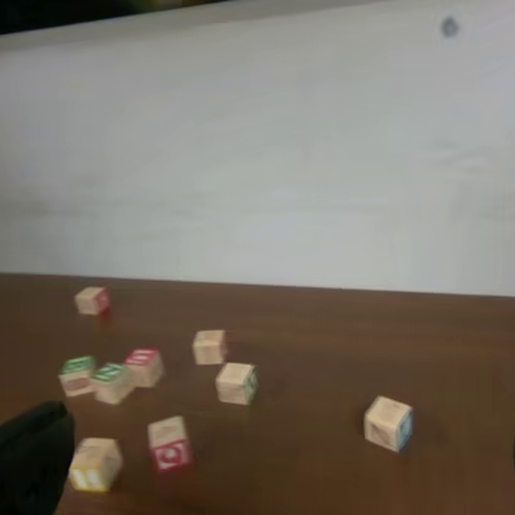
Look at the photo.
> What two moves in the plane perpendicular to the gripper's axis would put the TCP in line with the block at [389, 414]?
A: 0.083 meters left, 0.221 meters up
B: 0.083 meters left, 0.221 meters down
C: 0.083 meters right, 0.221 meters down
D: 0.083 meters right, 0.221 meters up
C
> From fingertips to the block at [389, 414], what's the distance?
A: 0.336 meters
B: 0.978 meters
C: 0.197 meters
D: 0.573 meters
A
